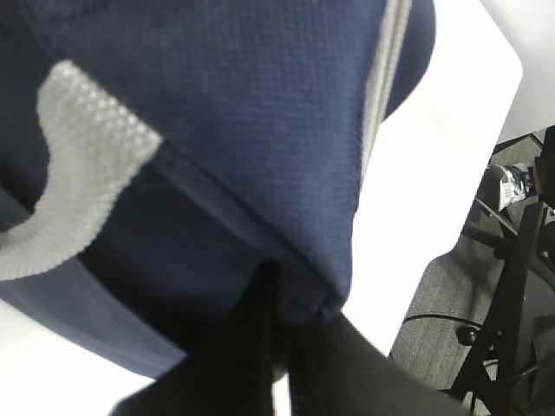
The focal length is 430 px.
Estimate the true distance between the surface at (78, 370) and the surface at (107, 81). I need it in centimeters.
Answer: 23.4cm
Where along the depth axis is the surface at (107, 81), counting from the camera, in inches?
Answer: 3.0in
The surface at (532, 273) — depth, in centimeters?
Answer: 48.4cm
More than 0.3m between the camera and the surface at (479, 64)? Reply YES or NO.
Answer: YES
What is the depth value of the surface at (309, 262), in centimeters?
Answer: 8.4cm
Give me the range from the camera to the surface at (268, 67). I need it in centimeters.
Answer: 7.7cm
